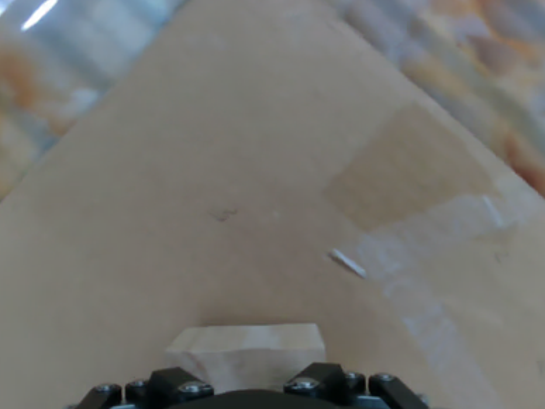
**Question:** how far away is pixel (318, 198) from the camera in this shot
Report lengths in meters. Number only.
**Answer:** 0.29

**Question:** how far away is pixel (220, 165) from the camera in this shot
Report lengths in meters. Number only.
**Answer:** 0.30

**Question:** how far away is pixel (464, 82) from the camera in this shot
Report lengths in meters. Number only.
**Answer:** 0.30

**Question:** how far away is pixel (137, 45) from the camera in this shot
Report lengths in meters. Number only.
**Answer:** 0.31

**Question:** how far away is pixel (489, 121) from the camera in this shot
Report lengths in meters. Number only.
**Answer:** 0.30

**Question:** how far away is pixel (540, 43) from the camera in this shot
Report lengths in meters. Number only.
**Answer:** 0.30

